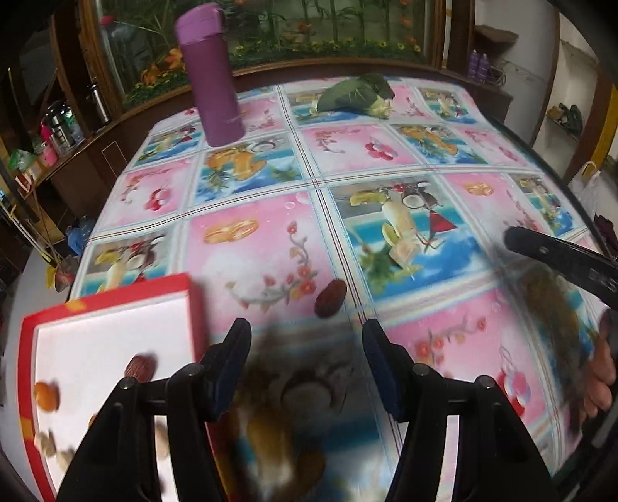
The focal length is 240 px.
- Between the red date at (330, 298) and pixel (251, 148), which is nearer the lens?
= red date at (330, 298)
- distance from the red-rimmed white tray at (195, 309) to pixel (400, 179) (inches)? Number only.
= 9.3
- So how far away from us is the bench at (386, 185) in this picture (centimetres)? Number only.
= 23.4
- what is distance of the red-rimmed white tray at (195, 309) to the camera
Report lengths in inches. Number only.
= 5.9
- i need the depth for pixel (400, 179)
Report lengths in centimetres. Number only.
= 24.0
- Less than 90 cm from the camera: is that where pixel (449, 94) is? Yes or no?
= yes
